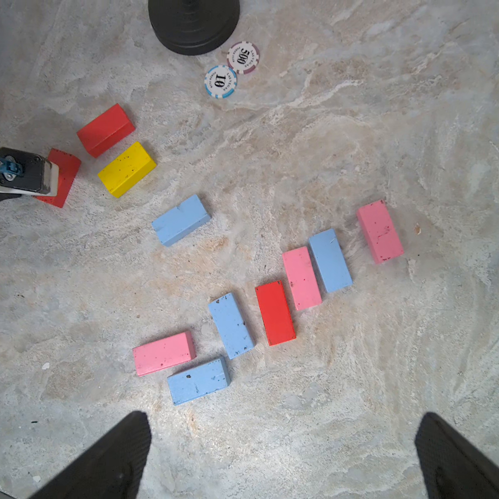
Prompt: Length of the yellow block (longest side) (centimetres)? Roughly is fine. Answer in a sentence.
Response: From one end to the other, the yellow block is roughly 6 centimetres.

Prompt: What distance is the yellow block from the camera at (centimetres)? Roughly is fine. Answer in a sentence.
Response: The distance between the lens and the yellow block is 33 centimetres.

